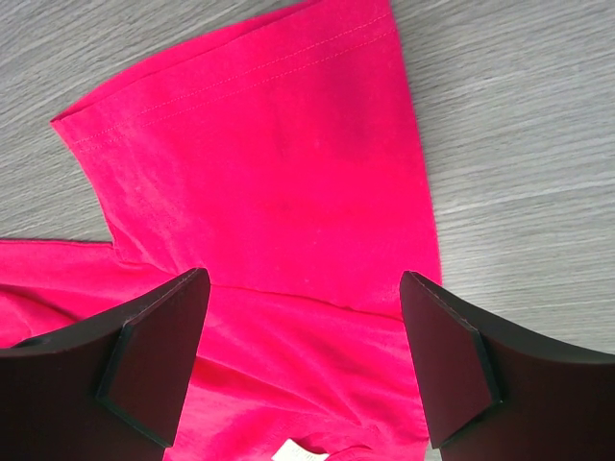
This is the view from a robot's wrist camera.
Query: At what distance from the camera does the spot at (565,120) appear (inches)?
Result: 6.1
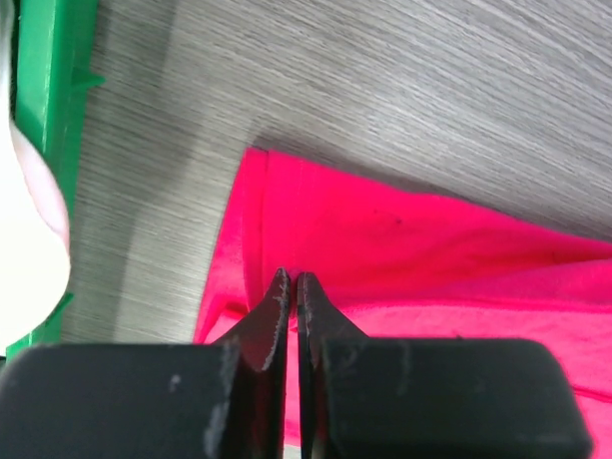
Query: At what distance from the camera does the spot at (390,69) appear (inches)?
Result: 7.3
